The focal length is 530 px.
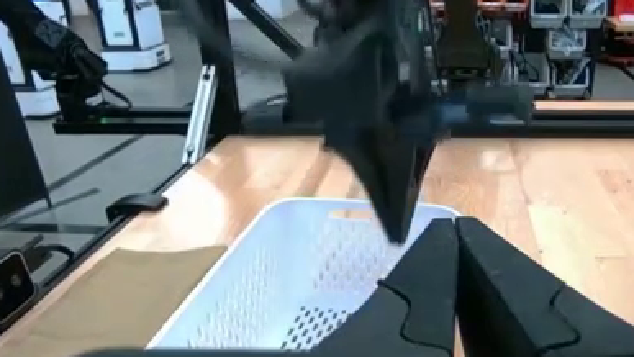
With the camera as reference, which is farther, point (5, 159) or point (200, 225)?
point (5, 159)

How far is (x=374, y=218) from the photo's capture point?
39.3cm

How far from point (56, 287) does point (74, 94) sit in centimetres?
41.2

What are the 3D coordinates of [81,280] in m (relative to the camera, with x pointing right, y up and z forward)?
(-0.189, -0.083, 0.469)

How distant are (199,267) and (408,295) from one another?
16.57 inches

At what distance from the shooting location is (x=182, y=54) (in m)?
4.175

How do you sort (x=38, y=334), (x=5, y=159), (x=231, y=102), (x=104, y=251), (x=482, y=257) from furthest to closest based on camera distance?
(x=5, y=159), (x=231, y=102), (x=104, y=251), (x=38, y=334), (x=482, y=257)

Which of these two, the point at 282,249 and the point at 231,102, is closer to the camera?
the point at 282,249

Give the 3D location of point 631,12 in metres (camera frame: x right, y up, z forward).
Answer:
(1.331, 0.705, 2.012)

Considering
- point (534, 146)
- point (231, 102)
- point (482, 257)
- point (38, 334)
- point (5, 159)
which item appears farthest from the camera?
point (5, 159)

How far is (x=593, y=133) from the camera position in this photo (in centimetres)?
66.5

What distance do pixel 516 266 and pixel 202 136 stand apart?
0.658m

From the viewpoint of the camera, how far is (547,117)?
2.285 ft

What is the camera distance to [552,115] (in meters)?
0.702

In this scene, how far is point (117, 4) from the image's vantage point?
13.317 ft

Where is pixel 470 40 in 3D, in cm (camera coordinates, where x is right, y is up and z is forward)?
(20.3, 18.3, 66.4)

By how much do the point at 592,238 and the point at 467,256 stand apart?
0.445 m

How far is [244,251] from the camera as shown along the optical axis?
38.0 centimetres

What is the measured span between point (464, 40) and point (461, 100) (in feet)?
1.371

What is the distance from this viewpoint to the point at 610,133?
2.162 feet

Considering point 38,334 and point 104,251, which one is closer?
point 38,334

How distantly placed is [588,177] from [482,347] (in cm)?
57.0

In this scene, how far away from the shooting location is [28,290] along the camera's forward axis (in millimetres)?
457
